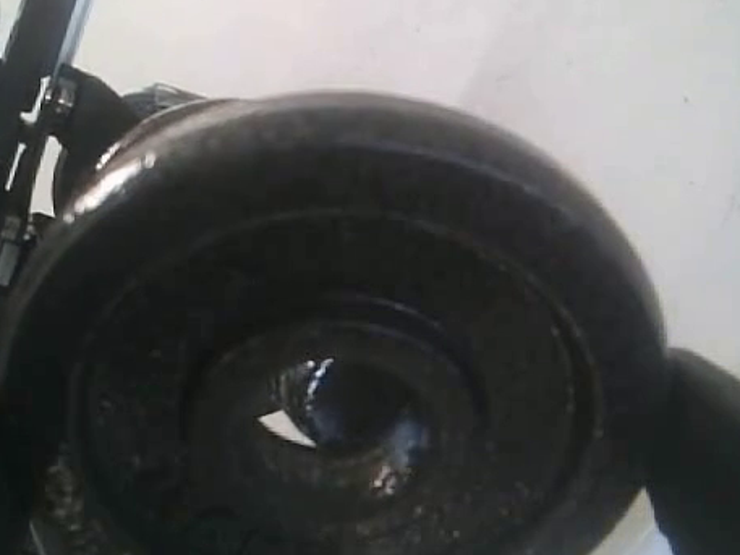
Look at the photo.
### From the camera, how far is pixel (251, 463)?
Relative to the camera, pixel (251, 463) sits at a depth of 10.1 centimetres.

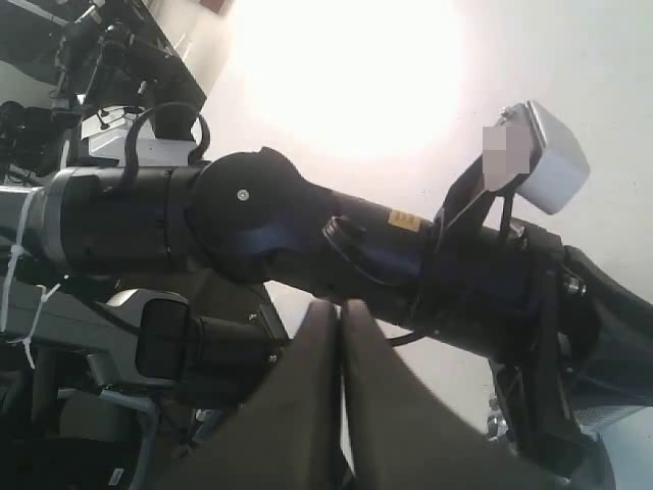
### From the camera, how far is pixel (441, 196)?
Relative to the camera, pixel (441, 196) sits at a depth of 45.6 centimetres.

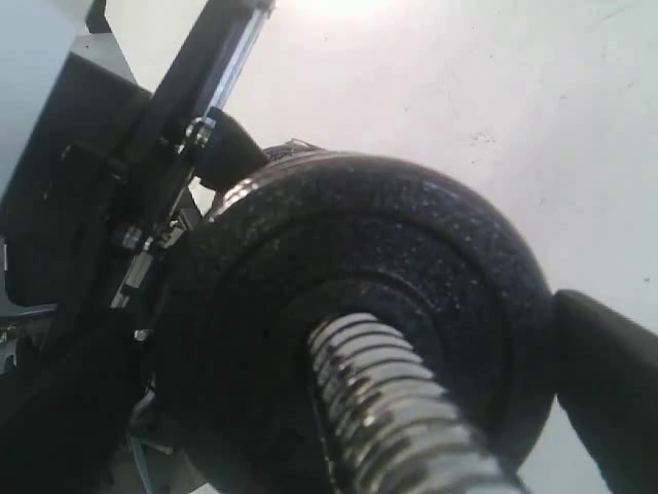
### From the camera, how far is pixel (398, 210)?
Relative to the camera, pixel (398, 210) sits at a depth of 9.0 centimetres.

